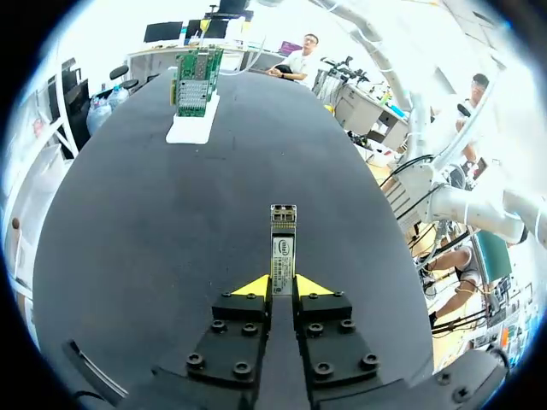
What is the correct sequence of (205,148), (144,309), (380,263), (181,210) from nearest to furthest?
(144,309) → (181,210) → (380,263) → (205,148)

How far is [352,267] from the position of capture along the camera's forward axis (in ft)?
0.733

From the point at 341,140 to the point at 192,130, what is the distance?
37.5 cm

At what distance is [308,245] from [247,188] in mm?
114

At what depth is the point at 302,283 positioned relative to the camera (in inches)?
3.90

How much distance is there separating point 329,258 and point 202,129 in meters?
0.311

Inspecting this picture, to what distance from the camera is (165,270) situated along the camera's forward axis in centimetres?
14.8

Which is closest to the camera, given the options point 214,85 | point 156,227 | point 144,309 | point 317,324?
point 317,324

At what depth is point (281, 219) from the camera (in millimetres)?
116

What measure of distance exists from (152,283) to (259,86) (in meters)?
0.657

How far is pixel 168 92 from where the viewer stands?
14.32 inches

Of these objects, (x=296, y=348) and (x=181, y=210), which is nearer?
(x=296, y=348)

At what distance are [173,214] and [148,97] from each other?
42.4cm

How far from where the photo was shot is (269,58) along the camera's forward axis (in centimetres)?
195.9

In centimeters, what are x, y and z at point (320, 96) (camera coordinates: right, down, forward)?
(59.2, -175.4, 235.6)

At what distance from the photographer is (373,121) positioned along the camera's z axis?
6.027 ft

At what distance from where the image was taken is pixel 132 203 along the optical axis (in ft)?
0.563

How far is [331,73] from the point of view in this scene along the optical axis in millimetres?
1987

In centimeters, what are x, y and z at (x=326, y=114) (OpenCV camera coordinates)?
(15.1, -32.3, 54.5)

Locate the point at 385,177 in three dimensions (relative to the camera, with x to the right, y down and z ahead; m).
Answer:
(1.365, -0.420, 2.080)

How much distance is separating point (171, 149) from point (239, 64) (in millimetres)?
2130

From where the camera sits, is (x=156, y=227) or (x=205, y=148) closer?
(x=156, y=227)

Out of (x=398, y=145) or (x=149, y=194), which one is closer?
(x=149, y=194)
